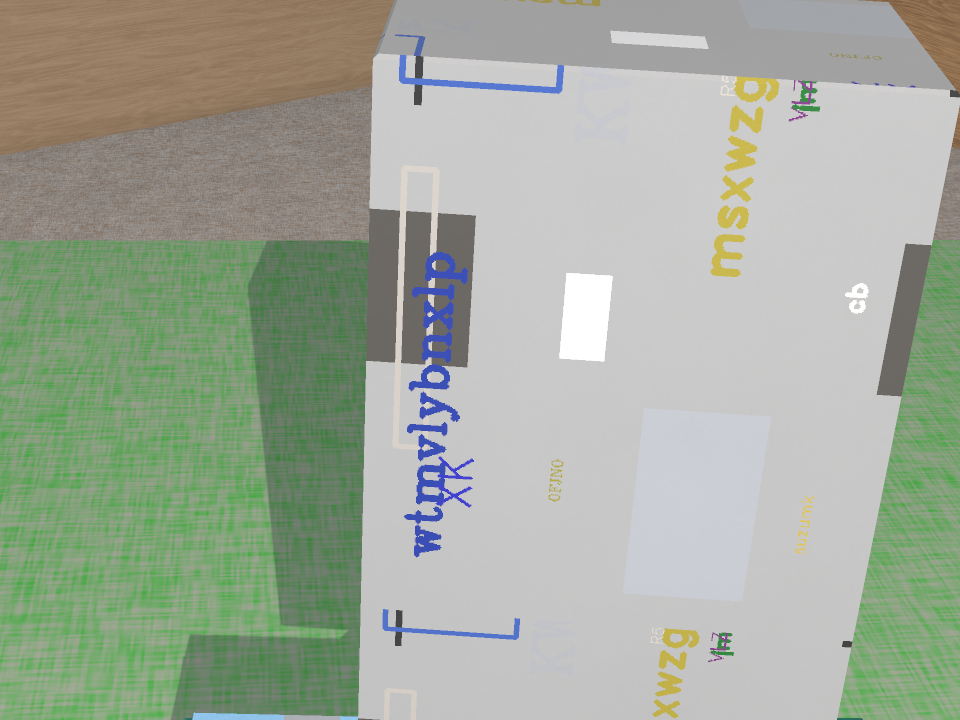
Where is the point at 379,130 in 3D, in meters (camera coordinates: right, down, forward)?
(-0.017, -0.040, 0.270)

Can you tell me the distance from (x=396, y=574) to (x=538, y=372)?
0.05m

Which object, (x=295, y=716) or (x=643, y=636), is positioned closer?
(x=643, y=636)

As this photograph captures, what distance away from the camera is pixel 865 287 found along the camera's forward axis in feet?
0.92

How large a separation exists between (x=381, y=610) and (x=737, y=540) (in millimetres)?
73

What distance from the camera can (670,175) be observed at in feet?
0.89

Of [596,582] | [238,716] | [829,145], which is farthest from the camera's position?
[238,716]

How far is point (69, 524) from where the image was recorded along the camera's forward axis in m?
0.73

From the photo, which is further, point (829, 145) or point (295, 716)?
point (295, 716)

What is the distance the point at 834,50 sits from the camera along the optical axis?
28.2cm

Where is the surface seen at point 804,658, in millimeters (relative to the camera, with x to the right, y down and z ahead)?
(66, 61, 317)

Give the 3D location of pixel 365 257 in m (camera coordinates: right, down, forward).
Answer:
(-0.076, -0.068, 1.030)

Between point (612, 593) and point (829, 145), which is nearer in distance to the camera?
point (829, 145)

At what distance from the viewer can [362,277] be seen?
3.284ft

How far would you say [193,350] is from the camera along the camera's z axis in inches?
35.33

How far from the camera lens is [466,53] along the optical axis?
0.877 ft

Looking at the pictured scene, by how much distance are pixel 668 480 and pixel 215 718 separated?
20.4cm

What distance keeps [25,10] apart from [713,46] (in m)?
3.40

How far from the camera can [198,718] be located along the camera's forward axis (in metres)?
0.45

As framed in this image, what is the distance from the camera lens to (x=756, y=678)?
320 mm

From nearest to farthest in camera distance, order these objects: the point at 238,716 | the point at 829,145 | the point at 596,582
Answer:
the point at 829,145
the point at 596,582
the point at 238,716

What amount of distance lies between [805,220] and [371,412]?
0.09m
